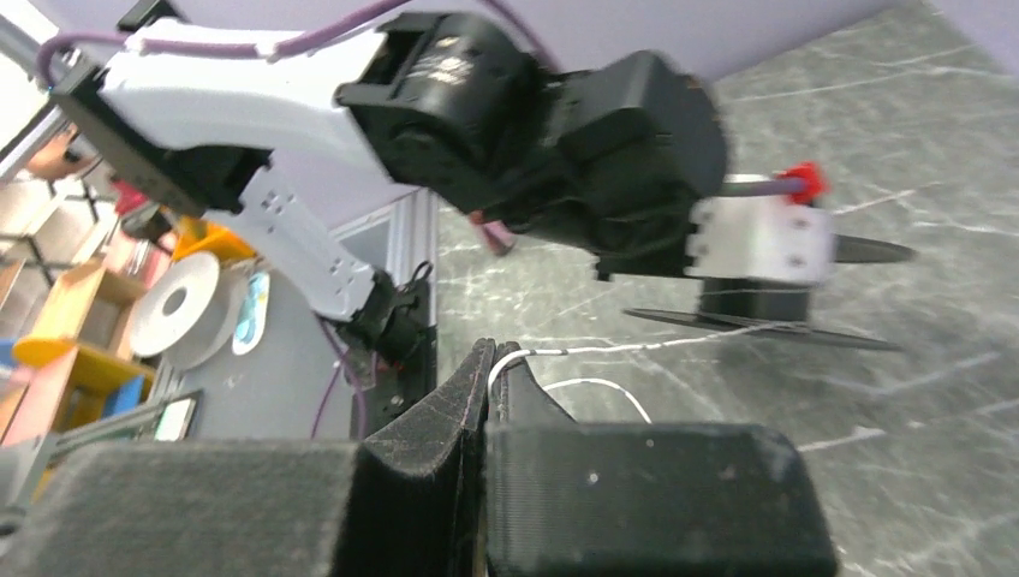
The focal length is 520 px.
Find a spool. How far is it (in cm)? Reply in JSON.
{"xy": [189, 309], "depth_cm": 86.3}
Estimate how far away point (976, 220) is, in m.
0.487
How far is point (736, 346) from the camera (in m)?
0.521
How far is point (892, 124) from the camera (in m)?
0.577
